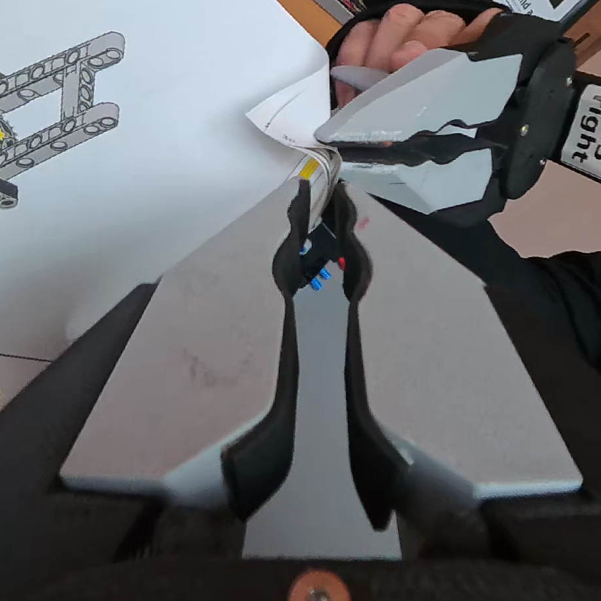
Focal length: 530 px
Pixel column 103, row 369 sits 8.2 centimeters from the camera.
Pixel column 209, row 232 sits 17.1 centimeters from the camera.
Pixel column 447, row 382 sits 7.8 centimeters from the camera.
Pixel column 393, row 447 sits 7.1 centimeters from the camera.
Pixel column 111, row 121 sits 13.6 centimeters from the camera.
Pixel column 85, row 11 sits 11.7 centimeters from the camera.
